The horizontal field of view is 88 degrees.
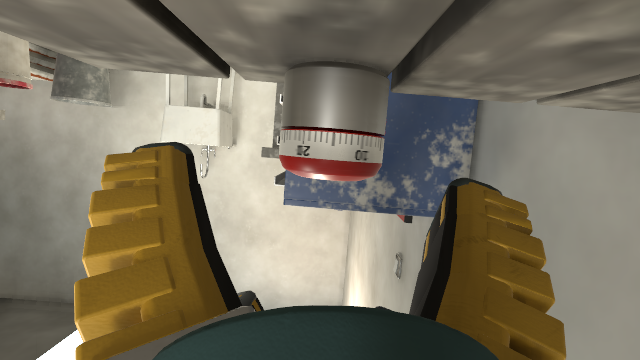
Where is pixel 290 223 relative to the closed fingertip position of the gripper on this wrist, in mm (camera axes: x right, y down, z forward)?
(-330, 478, 3638)

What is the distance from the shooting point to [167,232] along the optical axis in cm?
7.5

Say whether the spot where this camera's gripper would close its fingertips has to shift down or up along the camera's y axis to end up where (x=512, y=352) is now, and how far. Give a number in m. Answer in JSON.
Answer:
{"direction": "down", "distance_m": 0.022}

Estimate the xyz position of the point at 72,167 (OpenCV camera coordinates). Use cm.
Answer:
(-274.2, -13.9, 371.5)

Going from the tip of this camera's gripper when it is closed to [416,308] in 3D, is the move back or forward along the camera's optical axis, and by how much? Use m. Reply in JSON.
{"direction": "back", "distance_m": 0.026}

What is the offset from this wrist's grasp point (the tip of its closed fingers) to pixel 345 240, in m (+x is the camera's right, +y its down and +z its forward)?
(0.287, 0.670, 3.651)

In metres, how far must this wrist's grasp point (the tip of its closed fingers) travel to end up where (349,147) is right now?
0.063

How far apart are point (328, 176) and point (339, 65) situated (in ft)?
0.188

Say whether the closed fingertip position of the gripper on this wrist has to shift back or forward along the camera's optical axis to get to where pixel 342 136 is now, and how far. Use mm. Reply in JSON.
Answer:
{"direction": "forward", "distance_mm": 54}

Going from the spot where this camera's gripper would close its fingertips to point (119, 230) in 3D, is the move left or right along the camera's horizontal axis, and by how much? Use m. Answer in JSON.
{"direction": "left", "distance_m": 0.043}

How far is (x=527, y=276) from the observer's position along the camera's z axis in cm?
7.9

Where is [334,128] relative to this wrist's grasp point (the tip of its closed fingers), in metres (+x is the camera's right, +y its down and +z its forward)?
(0.007, -0.036, 0.054)

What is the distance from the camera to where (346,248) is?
3.777 metres

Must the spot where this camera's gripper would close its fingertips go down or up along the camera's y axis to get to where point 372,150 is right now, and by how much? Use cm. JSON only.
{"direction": "up", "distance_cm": 2.6}

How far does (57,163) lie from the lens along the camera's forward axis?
3.712m

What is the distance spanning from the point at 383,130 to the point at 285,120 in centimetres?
5.5

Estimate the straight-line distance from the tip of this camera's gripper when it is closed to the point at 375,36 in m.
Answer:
0.070

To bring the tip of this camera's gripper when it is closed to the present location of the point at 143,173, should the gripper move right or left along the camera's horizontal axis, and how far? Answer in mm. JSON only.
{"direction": "left", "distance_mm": 48}

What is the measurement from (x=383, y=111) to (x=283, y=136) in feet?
0.188

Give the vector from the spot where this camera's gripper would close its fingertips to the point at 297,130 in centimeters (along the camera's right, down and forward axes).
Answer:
(-1.2, -3.6, 6.0)
